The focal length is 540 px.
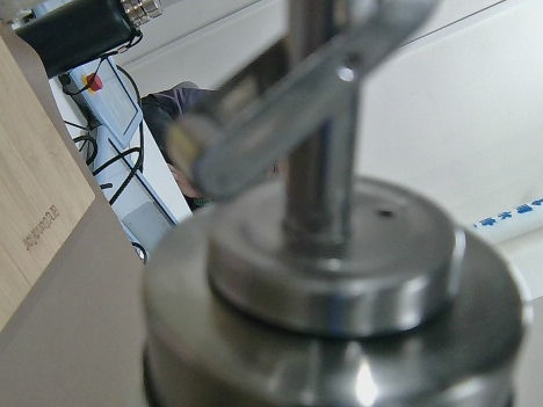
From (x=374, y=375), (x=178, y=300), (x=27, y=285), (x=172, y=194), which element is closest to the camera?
(x=374, y=375)

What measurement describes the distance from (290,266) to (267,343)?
1.9cm

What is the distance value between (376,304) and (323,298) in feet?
0.041

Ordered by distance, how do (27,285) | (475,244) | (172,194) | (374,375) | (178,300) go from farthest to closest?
(172,194), (27,285), (475,244), (178,300), (374,375)

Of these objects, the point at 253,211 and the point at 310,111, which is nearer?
the point at 310,111

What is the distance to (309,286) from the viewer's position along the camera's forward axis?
125 millimetres

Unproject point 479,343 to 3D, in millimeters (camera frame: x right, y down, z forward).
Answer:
(50, 34, 131)

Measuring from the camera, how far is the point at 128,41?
26.50 inches

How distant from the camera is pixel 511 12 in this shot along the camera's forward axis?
7.886ft

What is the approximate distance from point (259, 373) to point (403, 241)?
5.1cm

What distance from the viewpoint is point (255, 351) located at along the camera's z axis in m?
0.125

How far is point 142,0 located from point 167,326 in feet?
1.973

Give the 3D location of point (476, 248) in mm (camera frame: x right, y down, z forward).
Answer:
(61, 14, 164)

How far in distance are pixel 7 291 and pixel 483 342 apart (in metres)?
0.298

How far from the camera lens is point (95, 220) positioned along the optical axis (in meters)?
0.538

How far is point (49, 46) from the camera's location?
25.58 inches

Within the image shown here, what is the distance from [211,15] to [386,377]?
238.9cm

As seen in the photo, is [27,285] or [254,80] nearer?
[254,80]

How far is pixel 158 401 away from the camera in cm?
13.7

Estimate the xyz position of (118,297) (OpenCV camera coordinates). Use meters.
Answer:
(-0.151, 0.093, 0.521)

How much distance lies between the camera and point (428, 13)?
0.129 metres

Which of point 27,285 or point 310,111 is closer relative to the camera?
point 310,111

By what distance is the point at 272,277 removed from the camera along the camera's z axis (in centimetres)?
12.8
